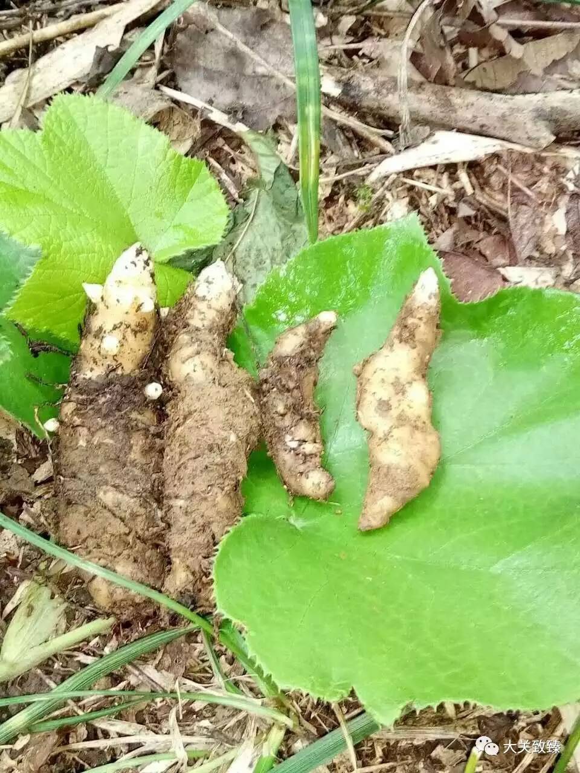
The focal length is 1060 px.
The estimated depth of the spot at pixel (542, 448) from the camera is 40 centimeters.
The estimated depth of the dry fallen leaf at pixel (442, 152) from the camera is 47 centimeters.
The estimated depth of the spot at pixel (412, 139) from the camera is 48 centimeters.
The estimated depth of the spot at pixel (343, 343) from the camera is 43 centimeters.
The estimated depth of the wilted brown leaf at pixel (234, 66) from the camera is 48 centimeters.
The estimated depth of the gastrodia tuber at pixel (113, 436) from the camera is 42 centimeters.
